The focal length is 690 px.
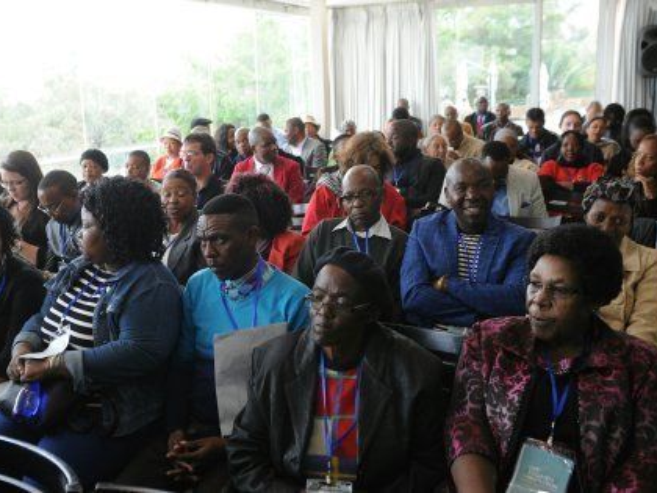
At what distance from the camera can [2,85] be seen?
5919 mm

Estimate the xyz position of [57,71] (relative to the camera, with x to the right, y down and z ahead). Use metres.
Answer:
(-2.61, -1.69, 6.50)

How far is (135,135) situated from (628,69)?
6708 mm

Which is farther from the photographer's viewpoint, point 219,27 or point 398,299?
point 219,27

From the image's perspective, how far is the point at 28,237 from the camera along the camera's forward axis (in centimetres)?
373

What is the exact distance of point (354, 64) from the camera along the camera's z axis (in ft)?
37.7

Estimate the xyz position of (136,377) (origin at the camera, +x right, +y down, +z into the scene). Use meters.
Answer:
(-0.59, 0.41, 2.10)

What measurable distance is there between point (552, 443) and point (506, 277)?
1.11m

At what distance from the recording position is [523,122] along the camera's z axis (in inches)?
420

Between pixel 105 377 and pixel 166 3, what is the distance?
263 inches

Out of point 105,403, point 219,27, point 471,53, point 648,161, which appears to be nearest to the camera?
point 105,403

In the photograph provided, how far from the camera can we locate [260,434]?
5.81ft

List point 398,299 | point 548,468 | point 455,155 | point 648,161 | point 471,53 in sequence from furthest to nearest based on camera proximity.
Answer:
point 471,53 > point 455,155 > point 648,161 > point 398,299 > point 548,468

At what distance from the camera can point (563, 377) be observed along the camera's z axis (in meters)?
1.66

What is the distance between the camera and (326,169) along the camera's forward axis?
6202 millimetres

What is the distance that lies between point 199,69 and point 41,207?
17.6 ft

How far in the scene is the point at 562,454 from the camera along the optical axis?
1.64 metres

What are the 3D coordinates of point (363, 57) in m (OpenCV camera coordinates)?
(0.57, -3.10, 11.37)

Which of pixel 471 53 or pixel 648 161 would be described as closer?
pixel 648 161

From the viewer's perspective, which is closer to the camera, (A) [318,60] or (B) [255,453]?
(B) [255,453]

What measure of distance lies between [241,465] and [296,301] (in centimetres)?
57

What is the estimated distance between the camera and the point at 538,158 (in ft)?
25.0

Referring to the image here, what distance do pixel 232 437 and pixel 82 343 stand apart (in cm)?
67
